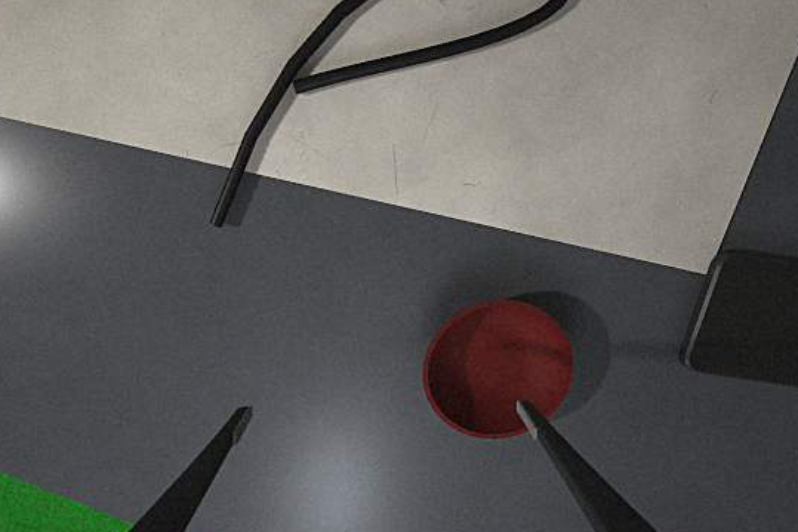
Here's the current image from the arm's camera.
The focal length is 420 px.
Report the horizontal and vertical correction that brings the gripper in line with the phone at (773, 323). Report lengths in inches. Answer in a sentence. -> Relative to where the gripper currently aims, the phone at (773, 323) lies 8.9 inches to the right and 0.2 inches up.
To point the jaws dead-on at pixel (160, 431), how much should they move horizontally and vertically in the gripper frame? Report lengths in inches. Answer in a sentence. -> Pointing the fingers straight at pixel (160, 431) calls for a shift of 5.5 inches to the left and 2.6 inches down.
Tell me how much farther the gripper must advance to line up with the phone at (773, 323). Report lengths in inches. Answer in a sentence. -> Along where the gripper points, the separation between its tips and the phone at (773, 323) is 3.2 inches.
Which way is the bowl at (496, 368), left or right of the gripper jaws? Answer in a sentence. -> With respect to the fingers, the bowl at (496, 368) is located on the right.
